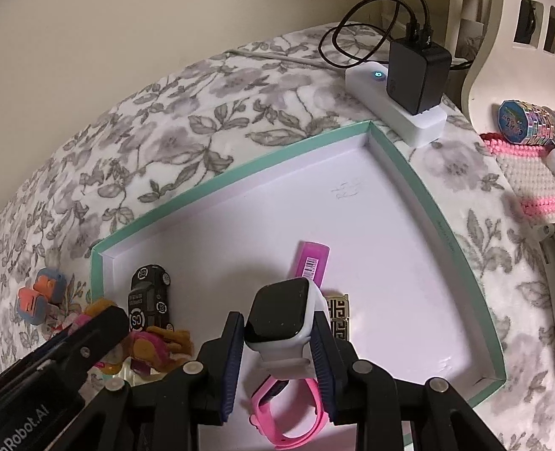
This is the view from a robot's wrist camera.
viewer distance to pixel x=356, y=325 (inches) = 6.5
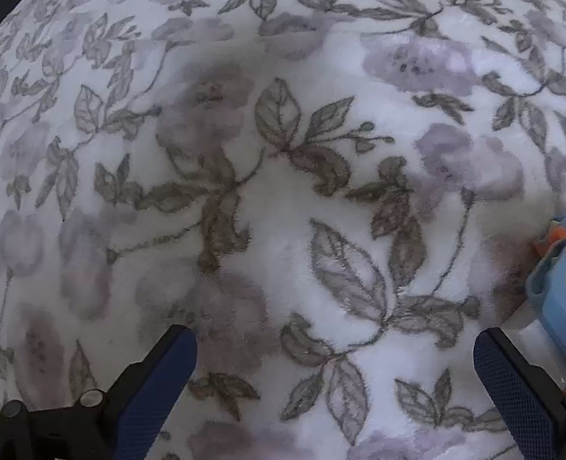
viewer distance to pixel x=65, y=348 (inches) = 6.4
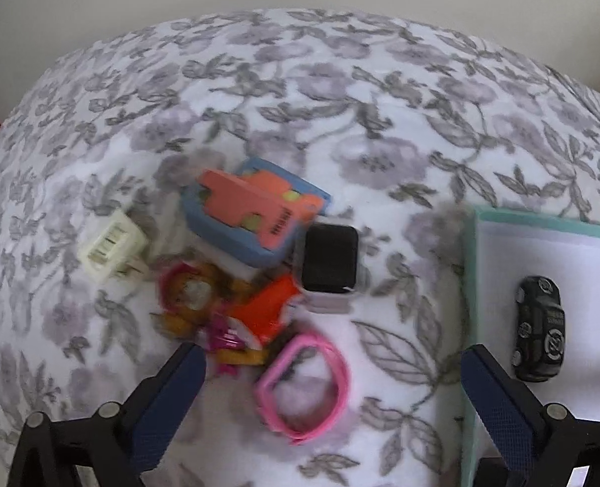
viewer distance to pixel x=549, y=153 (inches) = 8.7
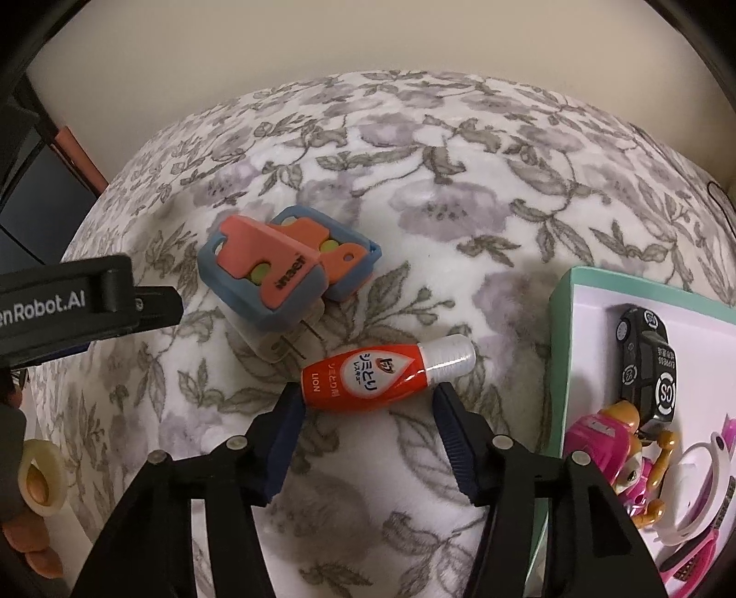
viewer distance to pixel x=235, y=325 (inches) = 5.1
